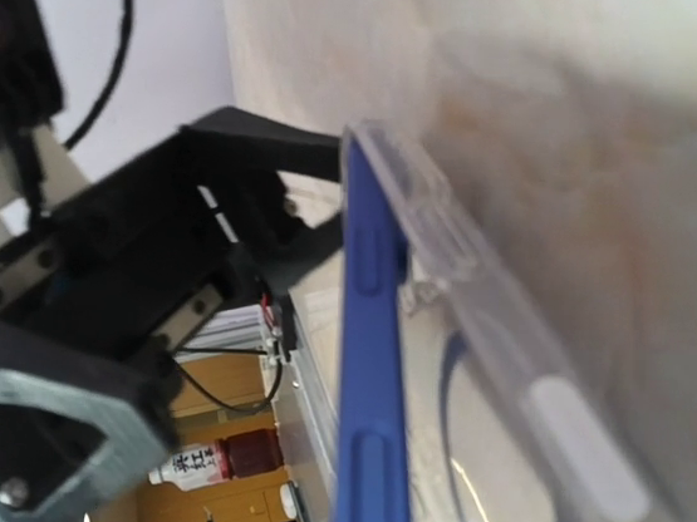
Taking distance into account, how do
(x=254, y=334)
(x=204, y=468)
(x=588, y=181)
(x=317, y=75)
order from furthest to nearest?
1. (x=204, y=468)
2. (x=254, y=334)
3. (x=317, y=75)
4. (x=588, y=181)

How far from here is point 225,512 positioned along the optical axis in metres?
6.779

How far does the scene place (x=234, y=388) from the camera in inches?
68.99

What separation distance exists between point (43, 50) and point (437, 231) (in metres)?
0.131

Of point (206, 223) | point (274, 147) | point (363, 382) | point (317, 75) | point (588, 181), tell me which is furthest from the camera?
point (317, 75)

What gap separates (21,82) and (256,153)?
0.236ft

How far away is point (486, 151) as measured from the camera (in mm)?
125

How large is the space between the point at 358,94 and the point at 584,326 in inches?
5.08

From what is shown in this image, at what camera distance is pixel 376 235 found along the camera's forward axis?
9.7 cm

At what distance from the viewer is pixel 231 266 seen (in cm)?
23.1

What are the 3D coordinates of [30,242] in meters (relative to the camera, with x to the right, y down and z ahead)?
(-0.094, -0.005, 0.179)

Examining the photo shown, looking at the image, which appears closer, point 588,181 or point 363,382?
point 363,382

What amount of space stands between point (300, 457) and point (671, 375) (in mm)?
634

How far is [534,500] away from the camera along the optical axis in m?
0.131

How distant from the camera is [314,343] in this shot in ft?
1.402

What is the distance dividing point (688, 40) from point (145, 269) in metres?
0.171

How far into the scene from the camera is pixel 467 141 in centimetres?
13.3

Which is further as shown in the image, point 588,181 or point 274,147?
point 274,147

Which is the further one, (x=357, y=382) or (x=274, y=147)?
(x=274, y=147)

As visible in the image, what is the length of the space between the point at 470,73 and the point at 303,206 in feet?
0.789

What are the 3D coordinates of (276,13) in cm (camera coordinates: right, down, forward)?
(-3.8, -13.2, 32.6)

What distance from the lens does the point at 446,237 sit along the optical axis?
9.7 centimetres

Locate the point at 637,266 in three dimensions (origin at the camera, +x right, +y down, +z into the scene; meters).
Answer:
(0.041, 0.001, 0.086)
